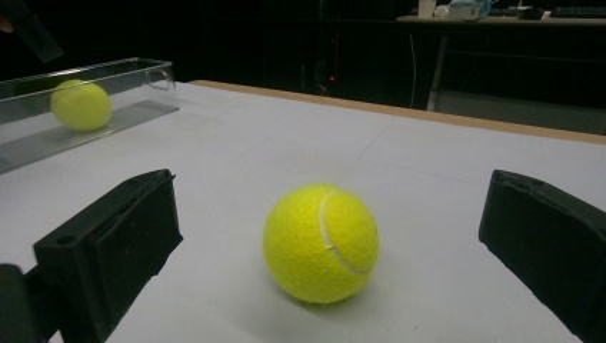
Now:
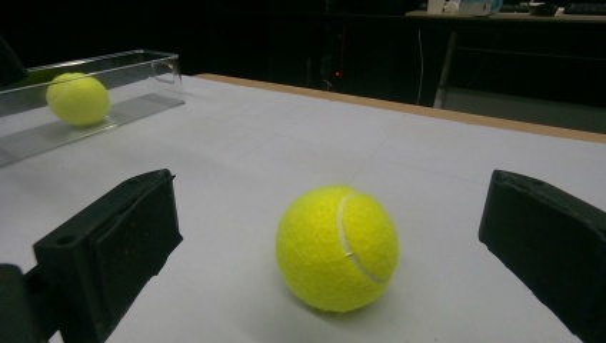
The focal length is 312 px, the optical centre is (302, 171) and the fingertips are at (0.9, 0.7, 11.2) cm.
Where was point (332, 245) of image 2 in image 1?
[314, 239]
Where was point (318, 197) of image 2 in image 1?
[301, 195]
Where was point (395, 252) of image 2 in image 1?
[375, 245]
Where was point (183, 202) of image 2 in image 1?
[180, 203]
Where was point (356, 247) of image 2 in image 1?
[337, 241]
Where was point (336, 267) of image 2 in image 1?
[318, 260]
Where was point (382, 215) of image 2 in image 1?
[362, 210]
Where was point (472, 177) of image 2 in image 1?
[460, 177]
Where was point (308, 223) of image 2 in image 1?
[291, 219]
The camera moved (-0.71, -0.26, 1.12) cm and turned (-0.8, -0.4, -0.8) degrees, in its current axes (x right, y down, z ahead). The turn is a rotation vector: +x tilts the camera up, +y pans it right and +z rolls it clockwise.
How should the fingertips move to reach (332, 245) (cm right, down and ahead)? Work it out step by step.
In image 1: (314, 239)
Lens distortion: small
With the camera's turn undone = (314, 239) rotated by (0.8, 0.4, 0.8) degrees = (315, 235)
Shift in x = 315 - 332 = -17 px
Pixels from centre = 315 - 302 = 13 px
Depth = (focal length · move right - pixels from centre · move ahead) / shift = (312 · (-0.71) - 13 · 1.12) / (-17) = (-221.52 - 14.56) / (-17) = -236.08 / (-17) = 13.9 cm
Right of the camera = (x - centre x) · depth / focal length = (332 - 302) · 13.9 / 312 = 1.3 cm
Down from the camera = (y - centre y) · depth / focal length = (245 - 171) · 13.9 / 312 = 3.3 cm
Offset = (right, down, depth) - fingertips = (1.3, 3.3, 13.9) - (0.9, 0.7, 11.2) = (0.4, 2.6, 2.7) cm
Between the fingers? no
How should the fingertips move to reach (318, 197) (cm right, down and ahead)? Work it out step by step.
In image 1: (301, 195)
Lens distortion: small
With the camera's turn undone = (301, 195) rotated by (0.8, 0.4, 0.8) degrees = (303, 191)
Shift in x = 303 - 318 = -15 px
Pixels from centre = 303 - 302 = 1 px
Depth = (focal length · move right - pixels from centre · move ahead) / shift = (312 · (-0.71) - 1 · 1.12) / (-15) = (-221.52 - 1.12) / (-15) = -222.64 / (-15) = 14.8 cm
Right of the camera = (x - centre x) · depth / focal length = (318 - 302) · 14.8 / 312 = 0.8 cm
Down from the camera = (y - centre y) · depth / focal length = (197 - 171) · 14.8 / 312 = 1.2 cm
Offset = (right, down, depth) - fingertips = (0.8, 1.2, 14.8) - (0.9, 0.7, 11.2) = (-0.1, 0.5, 3.6) cm
Between the fingers? no
